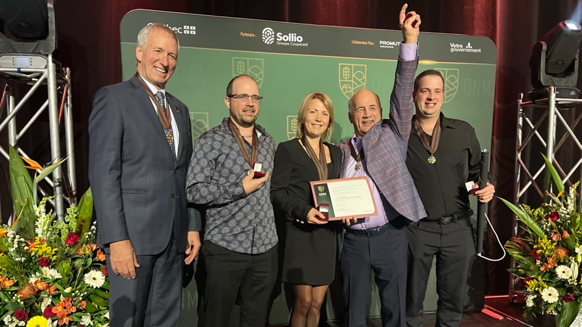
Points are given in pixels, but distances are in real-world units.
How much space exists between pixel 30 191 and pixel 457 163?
2.72 meters

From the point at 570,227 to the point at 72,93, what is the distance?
4062 mm

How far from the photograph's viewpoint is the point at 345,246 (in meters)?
2.37

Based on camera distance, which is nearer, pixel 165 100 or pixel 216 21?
pixel 165 100

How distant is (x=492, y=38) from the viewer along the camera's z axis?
4012mm

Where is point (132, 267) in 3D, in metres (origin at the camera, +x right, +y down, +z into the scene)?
(-0.74, 0.48, 1.75)

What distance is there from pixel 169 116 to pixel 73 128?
1.82 meters

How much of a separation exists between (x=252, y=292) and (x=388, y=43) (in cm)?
241

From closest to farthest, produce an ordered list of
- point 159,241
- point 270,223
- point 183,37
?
1. point 159,241
2. point 270,223
3. point 183,37

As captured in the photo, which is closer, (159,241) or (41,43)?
(159,241)

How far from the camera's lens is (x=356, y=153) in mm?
2418

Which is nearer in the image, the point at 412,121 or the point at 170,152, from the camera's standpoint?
the point at 170,152

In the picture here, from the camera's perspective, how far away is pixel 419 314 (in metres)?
2.45

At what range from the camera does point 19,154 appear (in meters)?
2.76

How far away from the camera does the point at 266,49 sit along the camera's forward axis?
10.2 feet

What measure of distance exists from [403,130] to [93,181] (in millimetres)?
1743

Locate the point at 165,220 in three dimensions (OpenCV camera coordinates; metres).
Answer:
(-0.62, 0.28, 1.87)

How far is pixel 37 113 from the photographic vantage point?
2.61m

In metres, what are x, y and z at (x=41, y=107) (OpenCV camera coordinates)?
(-1.72, -0.38, 2.59)

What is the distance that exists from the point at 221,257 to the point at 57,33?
2495 millimetres

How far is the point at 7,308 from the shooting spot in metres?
2.07

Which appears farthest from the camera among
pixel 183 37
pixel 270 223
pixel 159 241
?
pixel 183 37

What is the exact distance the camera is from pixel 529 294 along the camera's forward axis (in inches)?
111
